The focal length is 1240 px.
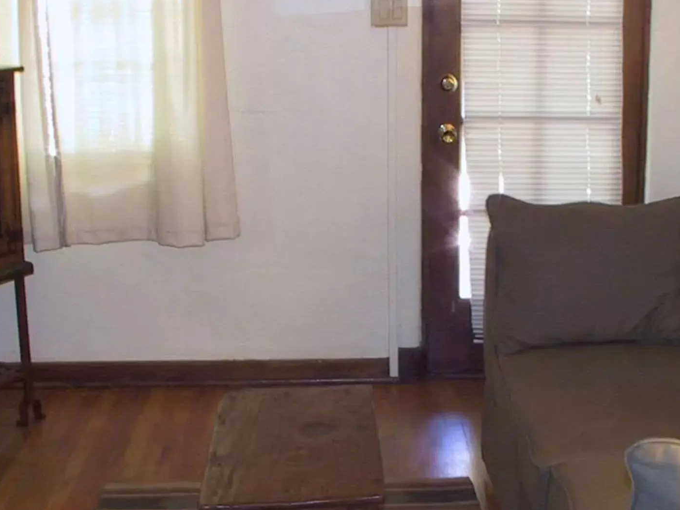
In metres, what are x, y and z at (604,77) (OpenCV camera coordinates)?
(0.93, -0.63, 4.31)

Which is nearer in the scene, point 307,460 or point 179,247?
point 307,460

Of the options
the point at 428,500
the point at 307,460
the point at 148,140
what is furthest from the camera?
the point at 148,140

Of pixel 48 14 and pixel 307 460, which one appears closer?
pixel 307 460

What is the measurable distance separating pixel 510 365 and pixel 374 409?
382mm

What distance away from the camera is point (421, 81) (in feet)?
14.1

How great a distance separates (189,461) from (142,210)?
36.0 inches

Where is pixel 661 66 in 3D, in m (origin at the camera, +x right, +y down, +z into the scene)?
(1.13, -0.66, 4.28)

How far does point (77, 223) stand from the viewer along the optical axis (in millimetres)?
4250

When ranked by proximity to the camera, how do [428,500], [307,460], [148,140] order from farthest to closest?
[148,140] > [428,500] > [307,460]

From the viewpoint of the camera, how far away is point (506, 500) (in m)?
3.19

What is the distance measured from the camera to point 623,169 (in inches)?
172

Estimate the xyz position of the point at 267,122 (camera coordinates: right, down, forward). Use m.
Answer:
(-0.25, -0.46, 4.34)

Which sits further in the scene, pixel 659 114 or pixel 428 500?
pixel 659 114

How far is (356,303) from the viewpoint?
4.49 metres

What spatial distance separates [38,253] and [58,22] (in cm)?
81

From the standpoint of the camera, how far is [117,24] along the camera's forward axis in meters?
4.13

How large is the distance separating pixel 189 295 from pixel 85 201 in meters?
0.52

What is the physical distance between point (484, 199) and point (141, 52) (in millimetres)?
1279

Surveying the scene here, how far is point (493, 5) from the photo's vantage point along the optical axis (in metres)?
4.24

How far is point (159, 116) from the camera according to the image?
4175mm

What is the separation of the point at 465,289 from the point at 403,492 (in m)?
1.07

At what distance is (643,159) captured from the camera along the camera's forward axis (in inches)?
172
